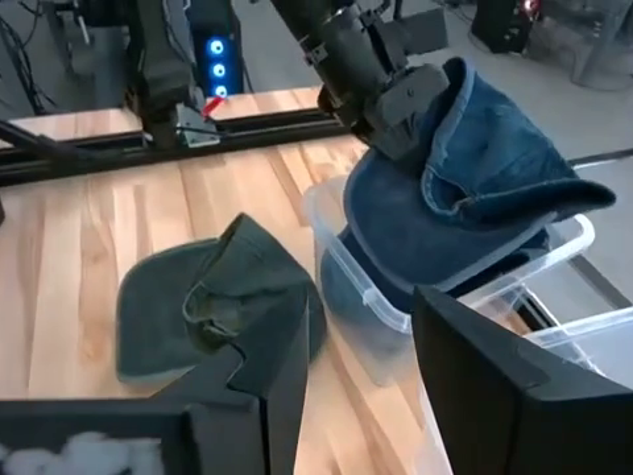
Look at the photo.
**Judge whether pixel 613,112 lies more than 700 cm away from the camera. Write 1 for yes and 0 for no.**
0

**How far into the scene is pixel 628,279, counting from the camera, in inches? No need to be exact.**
~70 in.

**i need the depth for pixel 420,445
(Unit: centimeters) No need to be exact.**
~41 cm.

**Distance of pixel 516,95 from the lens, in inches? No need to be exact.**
~111 in.

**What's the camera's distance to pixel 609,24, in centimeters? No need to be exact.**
~274 cm.

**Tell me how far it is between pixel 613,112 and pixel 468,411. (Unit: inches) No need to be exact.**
~134 in.

